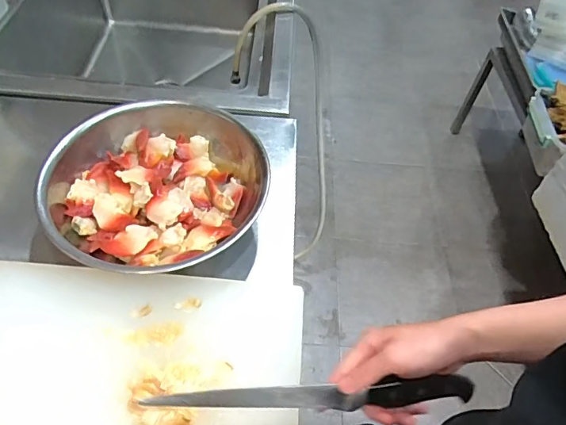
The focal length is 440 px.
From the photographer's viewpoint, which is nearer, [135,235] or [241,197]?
[135,235]

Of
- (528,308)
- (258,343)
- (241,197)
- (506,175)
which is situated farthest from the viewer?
(506,175)

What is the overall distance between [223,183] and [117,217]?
0.508 feet

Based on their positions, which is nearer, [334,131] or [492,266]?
[492,266]

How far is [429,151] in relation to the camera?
1.948 m

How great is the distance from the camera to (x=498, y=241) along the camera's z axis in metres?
1.638

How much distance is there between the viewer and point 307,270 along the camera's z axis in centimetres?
154.8

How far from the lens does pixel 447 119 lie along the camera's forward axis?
82.35 inches

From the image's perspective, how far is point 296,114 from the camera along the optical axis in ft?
6.839

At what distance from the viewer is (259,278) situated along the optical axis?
1.824 feet

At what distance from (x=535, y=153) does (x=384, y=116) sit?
2.682 feet

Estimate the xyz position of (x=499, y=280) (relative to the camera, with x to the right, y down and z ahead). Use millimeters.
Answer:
(755, 236, 1536)

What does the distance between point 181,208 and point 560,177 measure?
100.8 cm

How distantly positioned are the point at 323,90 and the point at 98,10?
40.52 inches

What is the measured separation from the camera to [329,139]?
1.935 m

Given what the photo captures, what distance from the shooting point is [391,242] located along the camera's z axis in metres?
1.633

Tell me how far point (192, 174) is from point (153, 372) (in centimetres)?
27.2

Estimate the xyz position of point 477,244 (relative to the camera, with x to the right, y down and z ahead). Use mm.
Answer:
(718, 118, 1627)

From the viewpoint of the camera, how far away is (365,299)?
1489mm

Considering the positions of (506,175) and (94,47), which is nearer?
(94,47)

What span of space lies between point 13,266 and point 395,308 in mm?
1197

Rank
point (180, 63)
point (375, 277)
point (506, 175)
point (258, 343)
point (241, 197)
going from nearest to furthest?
point (258, 343)
point (241, 197)
point (180, 63)
point (375, 277)
point (506, 175)

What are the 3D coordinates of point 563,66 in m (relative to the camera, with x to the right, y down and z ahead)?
(0.893, -0.466, 1.406)
